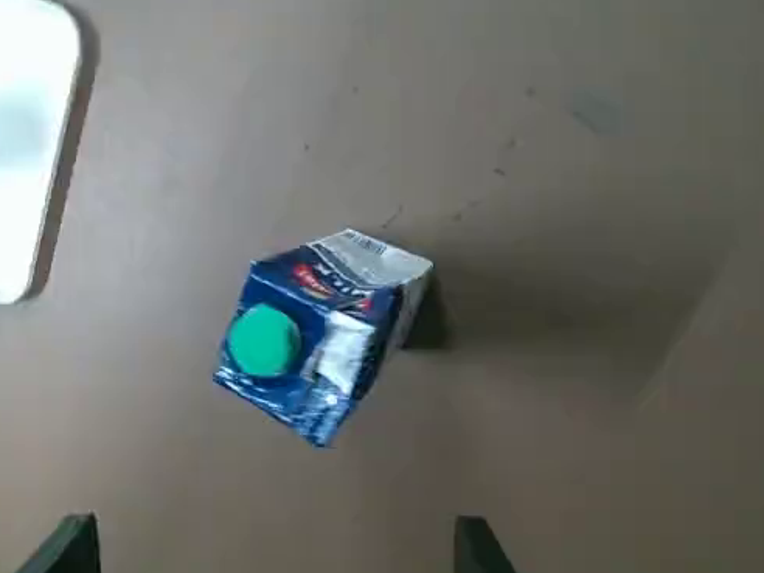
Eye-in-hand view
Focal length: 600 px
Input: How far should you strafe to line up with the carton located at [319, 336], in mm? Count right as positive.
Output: 10
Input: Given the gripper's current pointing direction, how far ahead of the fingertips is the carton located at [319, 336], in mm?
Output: 129
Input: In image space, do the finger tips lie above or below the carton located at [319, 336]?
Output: below
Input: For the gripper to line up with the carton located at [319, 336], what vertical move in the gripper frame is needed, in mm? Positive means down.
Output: -29
